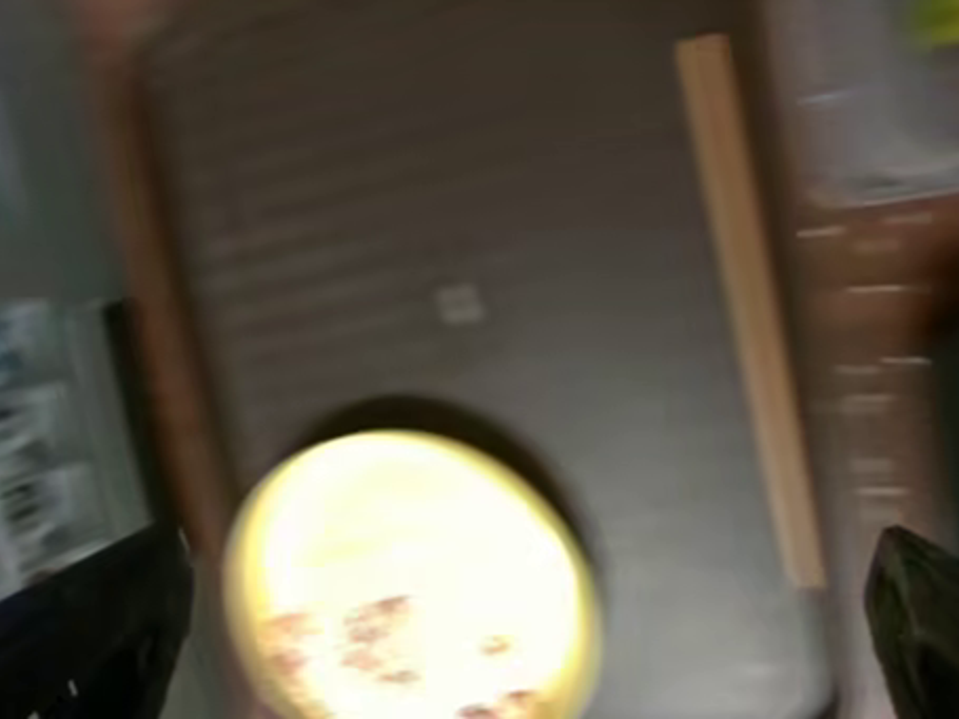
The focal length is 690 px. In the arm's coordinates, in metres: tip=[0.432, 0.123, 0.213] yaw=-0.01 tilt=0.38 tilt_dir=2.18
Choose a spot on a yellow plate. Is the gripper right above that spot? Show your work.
Yellow plate: pixel (412, 593)
Going straight down, the gripper lands at: (633, 356)
Offset right in the image ≈ -0.108 m
Offset up in the image ≈ -0.126 m
Image right, in the arm's axes = (cos(yaw), sin(yaw)) = (cos(-0.01), sin(-0.01)) = (1.000, -0.010)
Image up, in the arm's axes = (-sin(yaw), cos(yaw)) = (0.010, 1.000)
Move = offset right * image right + offset up * image up = -0.108 * (1.000, -0.010) + (-0.126) * (0.010, 1.000) = (-0.109, -0.125) m
Target = tip + move = (0.432, 0.123) + (-0.109, -0.125) = (0.323, -0.002) m
Distance to move = sqrt((-0.109)^2 + (-0.125)^2) = 0.166 m
Lined up (within 0.02 m)? 0.166 >= 0.02, so no
